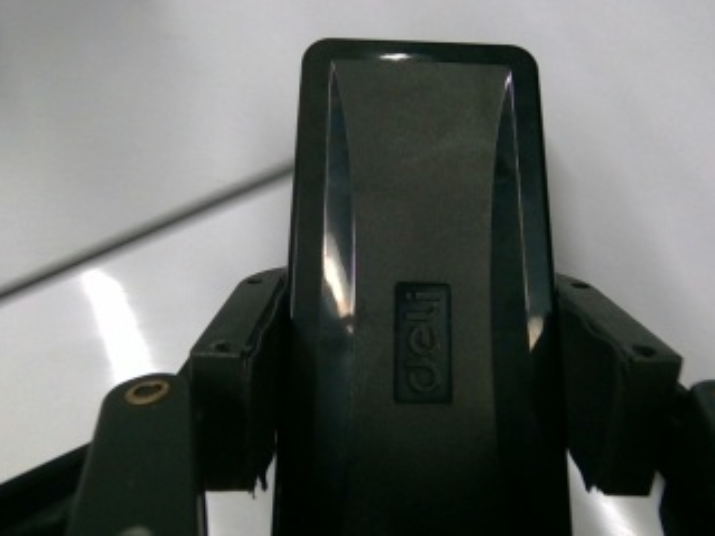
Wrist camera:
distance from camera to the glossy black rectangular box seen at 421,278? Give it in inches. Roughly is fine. approximately 3 in
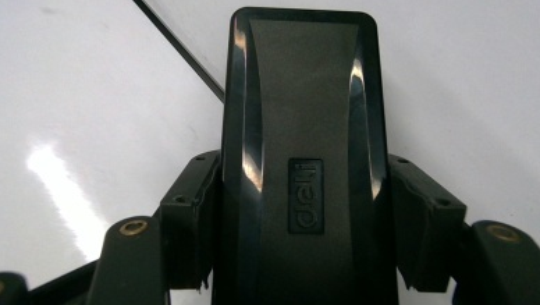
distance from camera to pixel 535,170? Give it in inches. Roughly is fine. approximately 5 in
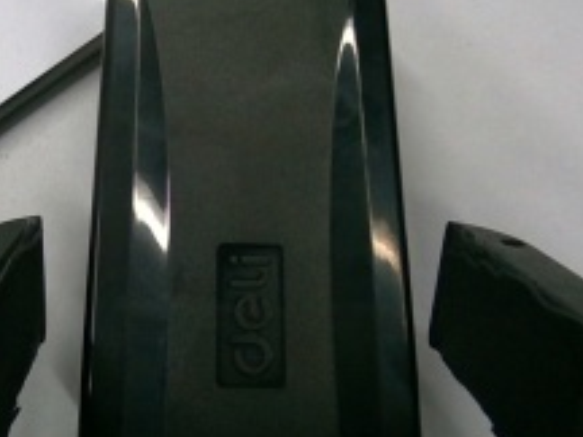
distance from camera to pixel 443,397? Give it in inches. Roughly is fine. approximately 5 in
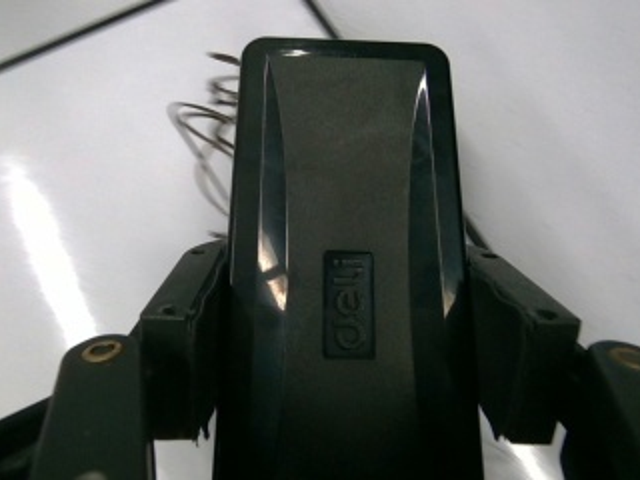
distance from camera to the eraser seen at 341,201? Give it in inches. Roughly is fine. approximately 3 in
